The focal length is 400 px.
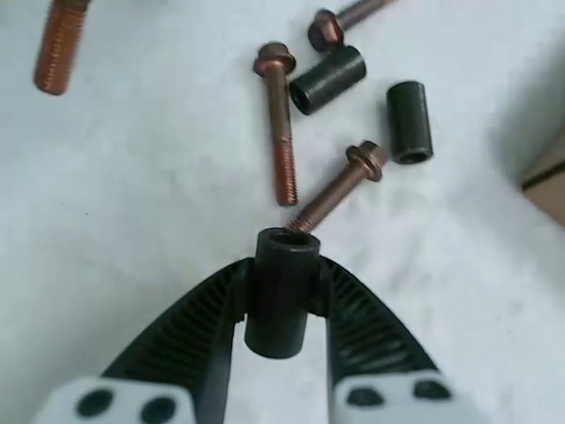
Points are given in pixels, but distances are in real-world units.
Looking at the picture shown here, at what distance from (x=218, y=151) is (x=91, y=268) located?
0.074 metres

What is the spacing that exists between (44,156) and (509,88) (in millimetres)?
228

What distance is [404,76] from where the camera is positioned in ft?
0.666

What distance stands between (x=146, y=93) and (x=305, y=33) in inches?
3.35

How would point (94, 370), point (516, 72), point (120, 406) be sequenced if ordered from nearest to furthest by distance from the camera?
point (120, 406) < point (94, 370) < point (516, 72)

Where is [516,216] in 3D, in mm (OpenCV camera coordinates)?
(107, 2, 189)

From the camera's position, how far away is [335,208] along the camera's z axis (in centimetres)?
17.6

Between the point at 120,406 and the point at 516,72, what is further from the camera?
the point at 516,72

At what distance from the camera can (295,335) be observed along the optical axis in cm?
12.3

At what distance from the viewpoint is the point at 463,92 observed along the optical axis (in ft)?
0.666

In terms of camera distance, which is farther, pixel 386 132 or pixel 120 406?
pixel 386 132

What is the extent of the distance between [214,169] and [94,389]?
12.2 centimetres

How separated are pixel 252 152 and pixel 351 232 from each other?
5.9cm

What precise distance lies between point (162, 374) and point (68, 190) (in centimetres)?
12.6

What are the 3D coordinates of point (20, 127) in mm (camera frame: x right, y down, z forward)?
(-123, -39, 181)

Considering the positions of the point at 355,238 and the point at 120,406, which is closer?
the point at 120,406

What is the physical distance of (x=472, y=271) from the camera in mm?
181

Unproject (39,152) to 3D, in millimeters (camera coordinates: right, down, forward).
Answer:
(-113, -27, 179)

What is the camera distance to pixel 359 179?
0.575 ft

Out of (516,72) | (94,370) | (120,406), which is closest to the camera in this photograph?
(120,406)

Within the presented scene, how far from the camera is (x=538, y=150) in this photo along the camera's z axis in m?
0.198

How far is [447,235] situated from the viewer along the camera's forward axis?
0.605 ft

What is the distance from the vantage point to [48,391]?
0.510ft
